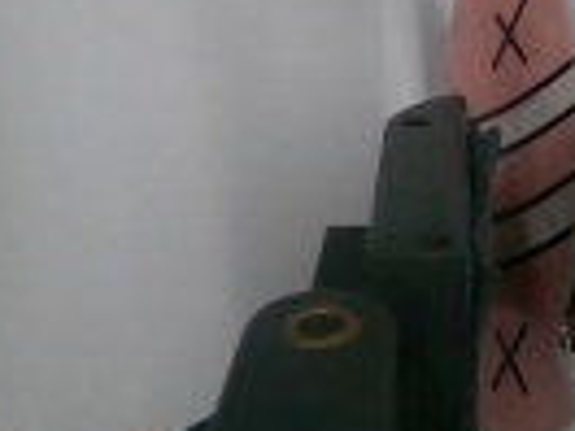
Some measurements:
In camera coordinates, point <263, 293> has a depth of 11.3 centimeters.
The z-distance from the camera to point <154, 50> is 11.9 centimeters.
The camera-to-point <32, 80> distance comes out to 11.9 centimeters.
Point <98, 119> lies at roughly 11.8 centimeters from the camera.
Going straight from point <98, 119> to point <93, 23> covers 1.2 centimeters.
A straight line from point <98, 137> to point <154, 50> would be 1.3 centimeters long.
